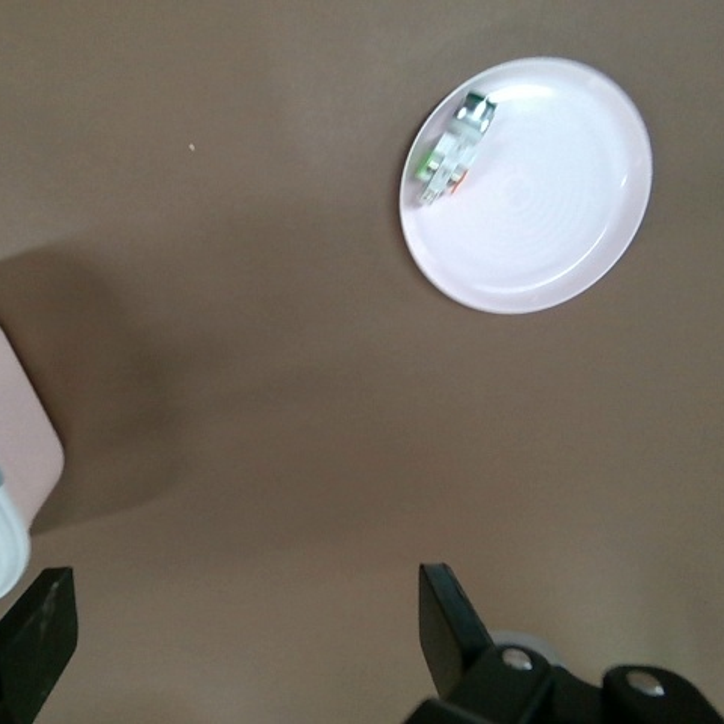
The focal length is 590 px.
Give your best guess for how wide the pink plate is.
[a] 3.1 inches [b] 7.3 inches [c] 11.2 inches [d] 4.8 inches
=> [b]
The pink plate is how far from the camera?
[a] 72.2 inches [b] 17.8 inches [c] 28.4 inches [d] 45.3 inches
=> [b]
